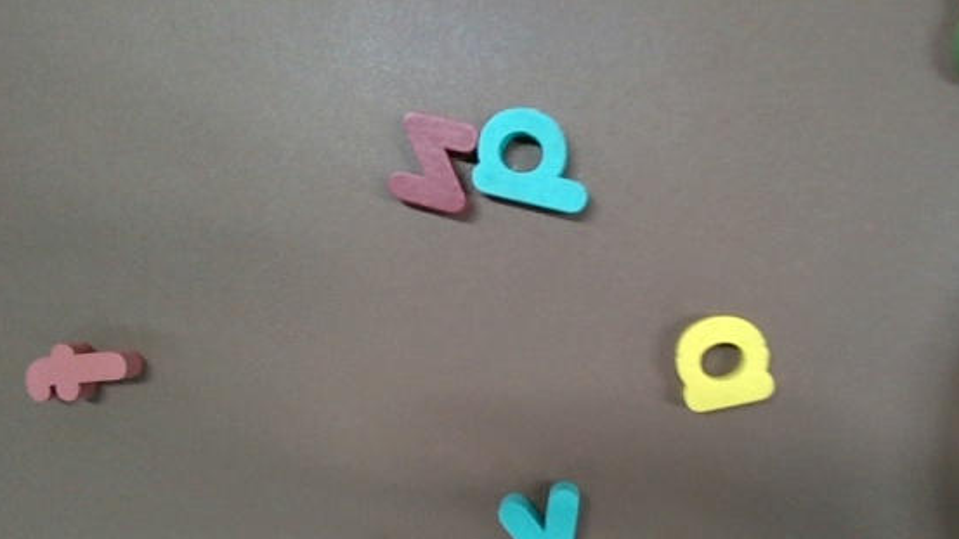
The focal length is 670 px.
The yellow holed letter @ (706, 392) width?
2.5 cm
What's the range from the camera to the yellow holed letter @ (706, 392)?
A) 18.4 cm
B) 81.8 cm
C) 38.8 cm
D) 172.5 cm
A
